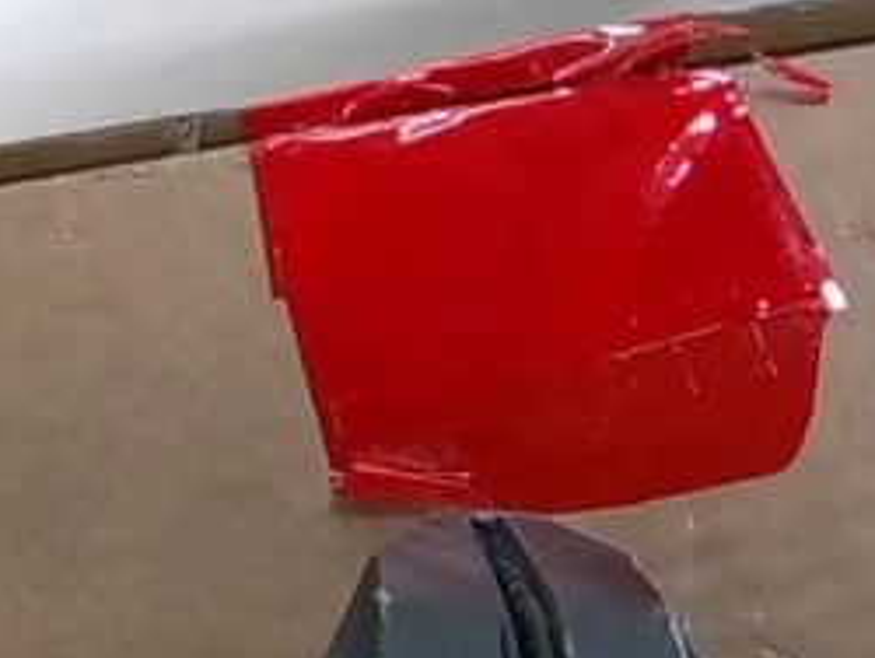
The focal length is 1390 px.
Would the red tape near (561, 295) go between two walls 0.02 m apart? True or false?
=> False
